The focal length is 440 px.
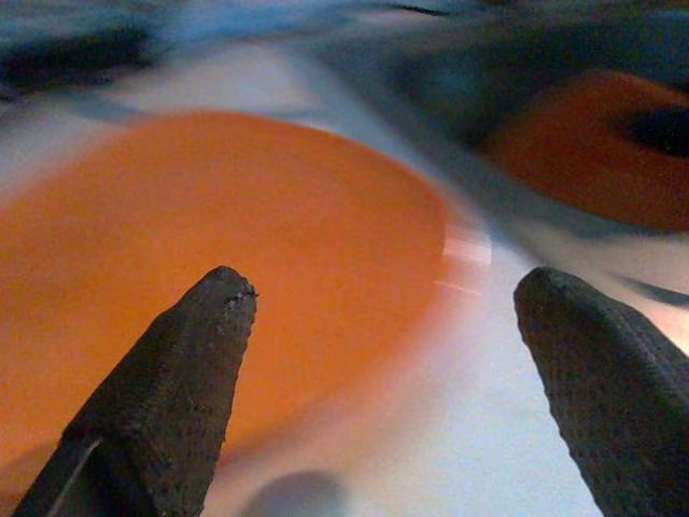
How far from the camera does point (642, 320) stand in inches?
2.90

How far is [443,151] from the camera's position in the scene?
0.287m

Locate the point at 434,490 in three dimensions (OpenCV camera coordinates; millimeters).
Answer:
(28, 71, 134)

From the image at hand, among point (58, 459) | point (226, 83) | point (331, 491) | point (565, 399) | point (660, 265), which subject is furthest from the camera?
point (226, 83)

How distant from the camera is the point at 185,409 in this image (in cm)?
6.5

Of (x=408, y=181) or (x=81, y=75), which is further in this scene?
(x=81, y=75)

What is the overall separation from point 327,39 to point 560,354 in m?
0.464

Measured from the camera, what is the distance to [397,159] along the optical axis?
11.04 inches

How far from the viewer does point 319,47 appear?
1.467 feet

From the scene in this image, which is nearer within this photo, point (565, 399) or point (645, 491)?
point (645, 491)

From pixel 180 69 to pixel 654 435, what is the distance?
1.499 ft

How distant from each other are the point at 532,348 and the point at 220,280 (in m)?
0.070

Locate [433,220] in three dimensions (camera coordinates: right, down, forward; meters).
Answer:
(0.040, -0.018, 0.198)

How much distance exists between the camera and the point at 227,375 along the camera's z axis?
0.273 feet

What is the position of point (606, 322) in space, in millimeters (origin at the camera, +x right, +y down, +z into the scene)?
(44, 10, 73)

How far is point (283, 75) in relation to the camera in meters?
0.396

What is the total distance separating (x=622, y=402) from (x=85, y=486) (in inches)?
2.96

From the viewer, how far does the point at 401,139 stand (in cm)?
30.0

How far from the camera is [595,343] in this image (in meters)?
0.073

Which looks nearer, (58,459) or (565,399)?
(58,459)

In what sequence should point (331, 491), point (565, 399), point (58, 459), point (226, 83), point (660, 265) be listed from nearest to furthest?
point (58, 459), point (565, 399), point (331, 491), point (660, 265), point (226, 83)

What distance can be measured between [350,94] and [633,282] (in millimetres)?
257

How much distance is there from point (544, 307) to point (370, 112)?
0.275 meters
